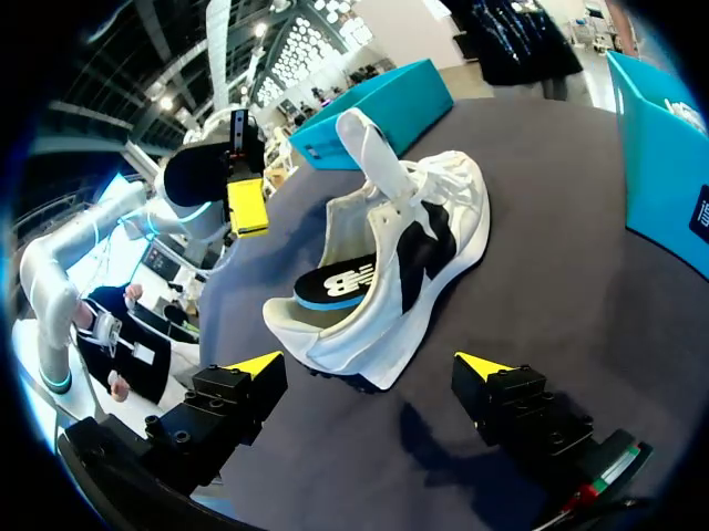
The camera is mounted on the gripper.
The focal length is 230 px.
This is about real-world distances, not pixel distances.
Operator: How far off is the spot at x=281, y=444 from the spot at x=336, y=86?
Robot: 7981 mm.
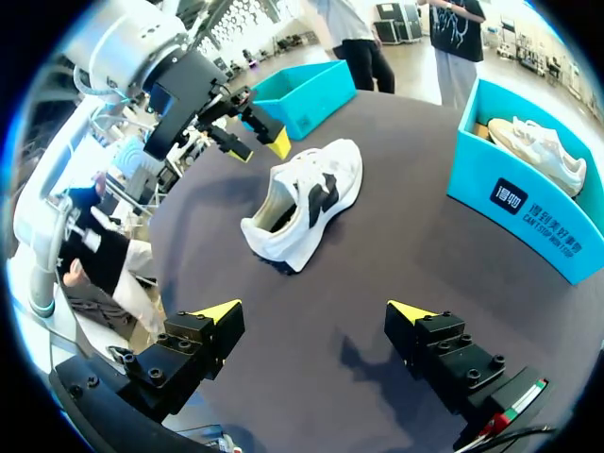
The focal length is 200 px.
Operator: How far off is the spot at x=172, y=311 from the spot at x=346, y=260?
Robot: 489 mm.
